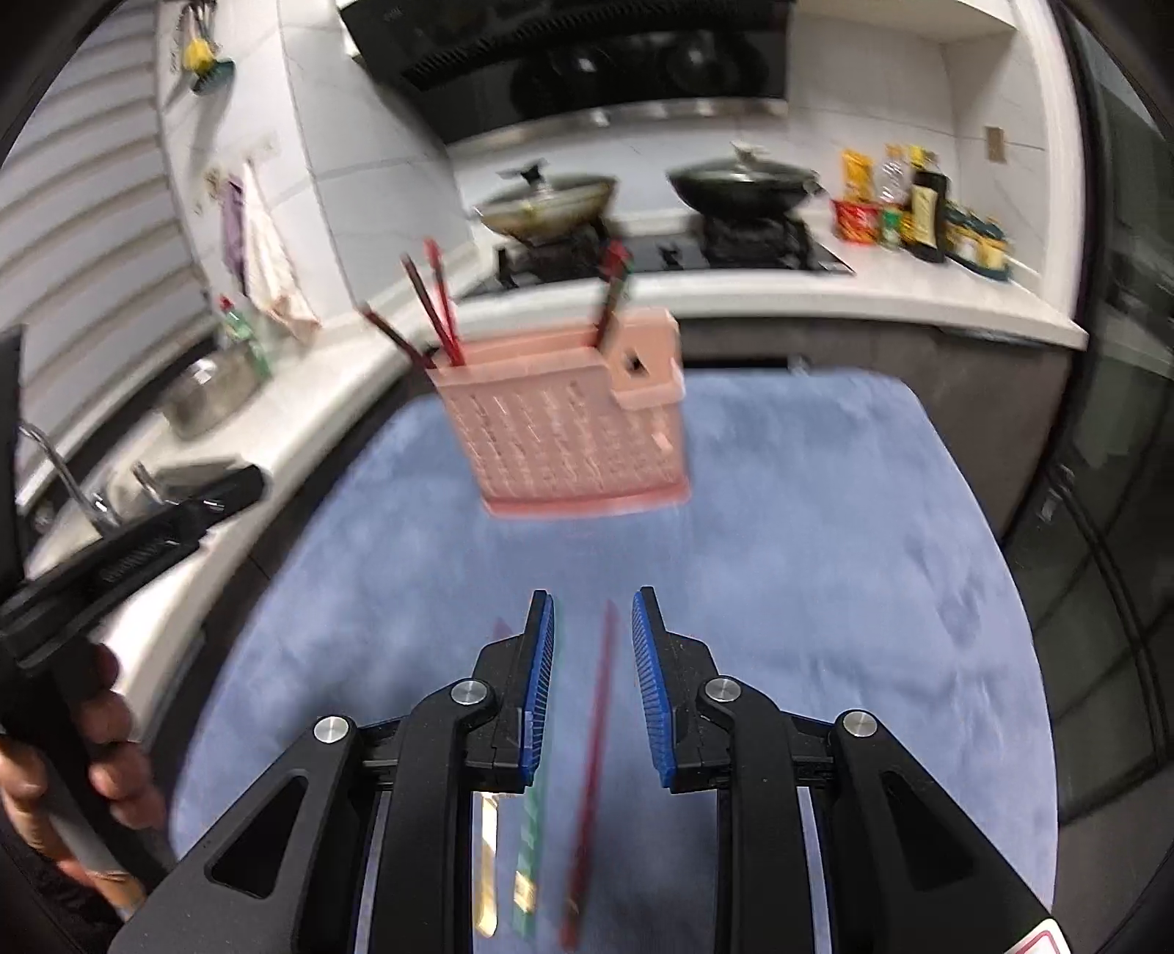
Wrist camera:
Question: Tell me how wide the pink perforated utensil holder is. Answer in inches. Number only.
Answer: 7.0

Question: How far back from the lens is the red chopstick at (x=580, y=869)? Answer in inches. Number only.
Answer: 7.4

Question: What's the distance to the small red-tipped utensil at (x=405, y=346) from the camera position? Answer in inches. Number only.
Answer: 12.0

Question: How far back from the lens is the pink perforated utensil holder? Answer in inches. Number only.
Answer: 13.3

